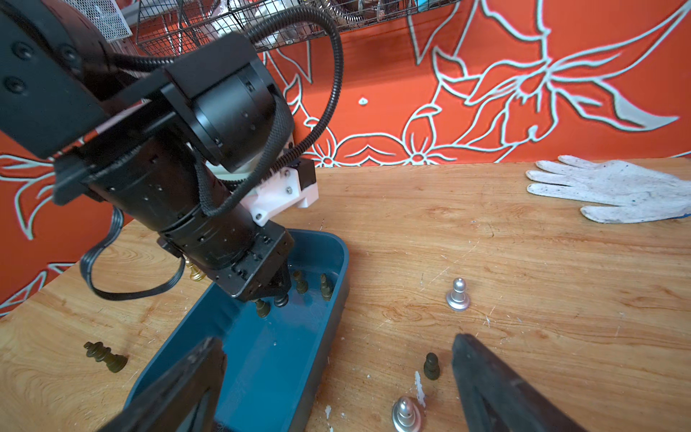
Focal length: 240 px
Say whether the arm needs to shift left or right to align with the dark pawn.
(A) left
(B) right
(B) right
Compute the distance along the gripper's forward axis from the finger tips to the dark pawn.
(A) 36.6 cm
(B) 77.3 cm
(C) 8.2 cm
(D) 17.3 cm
(C) 8.2 cm
